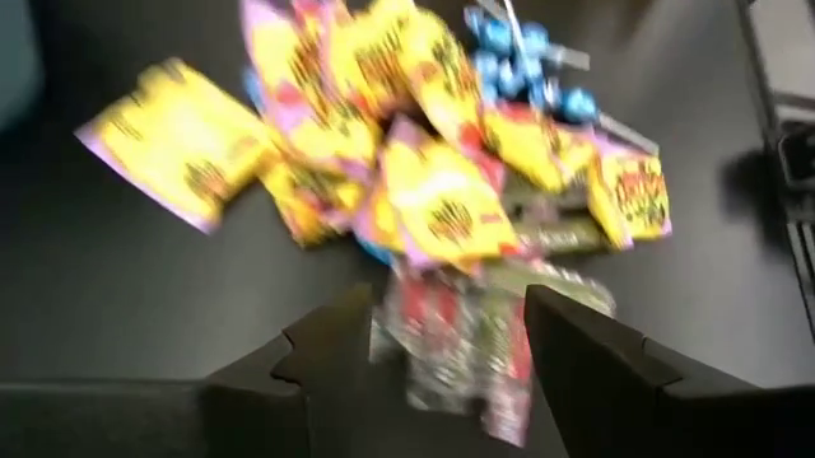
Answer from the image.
How far away from the fingertips is the yellow packet seen at (624, 177)? Report lengths in centimeters.
=> ~19.8cm
If we only count the gripper's forward direction, how far is the thin white lollipop stick seen at (606, 121) from the fingertips? Report lengths in centimeters.
=> ~22.0cm
Right or left: which way to slide the gripper toward the thin white lollipop stick seen at (606, 121)?
=> right
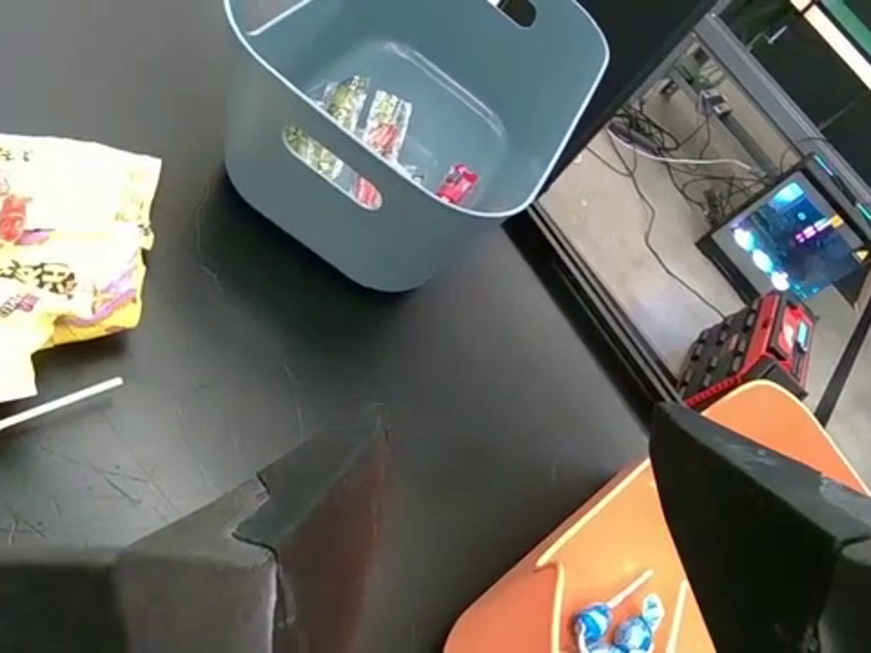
How far away from the fingertips is the white stick seen at (111, 383)? Report lengths in centimeters.
=> ~23.9cm
If we only count the gripper's forward direction, how far is the orange bin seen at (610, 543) from the fingertips? Report lengths in centimeters.
=> ~21.1cm
Right or left: which way to slide the gripper toward the orange bin?
=> right
